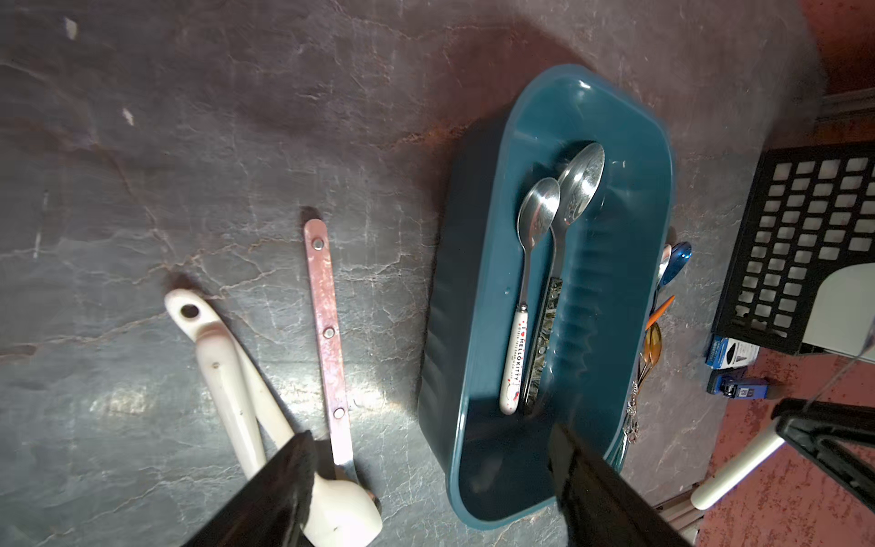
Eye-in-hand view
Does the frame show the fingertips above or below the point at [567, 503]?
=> above
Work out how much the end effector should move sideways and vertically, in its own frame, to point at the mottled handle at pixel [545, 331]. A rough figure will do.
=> 9 cm to the right and 7 cm down
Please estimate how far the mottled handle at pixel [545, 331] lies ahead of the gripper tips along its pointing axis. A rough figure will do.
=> 15 cm
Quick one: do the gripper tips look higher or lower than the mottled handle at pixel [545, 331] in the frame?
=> lower
